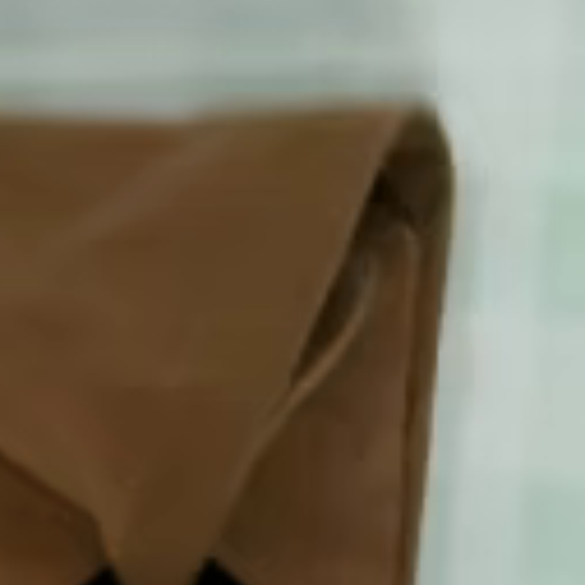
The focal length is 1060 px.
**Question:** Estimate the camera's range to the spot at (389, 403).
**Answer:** 24.5 centimeters.

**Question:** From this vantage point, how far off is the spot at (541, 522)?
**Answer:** 25.0 centimeters.

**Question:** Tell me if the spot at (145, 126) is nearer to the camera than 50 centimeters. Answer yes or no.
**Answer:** Yes.

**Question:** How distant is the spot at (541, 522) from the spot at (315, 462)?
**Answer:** 5.4 centimeters.

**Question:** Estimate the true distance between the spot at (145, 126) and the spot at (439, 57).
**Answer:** 7.1 centimeters.

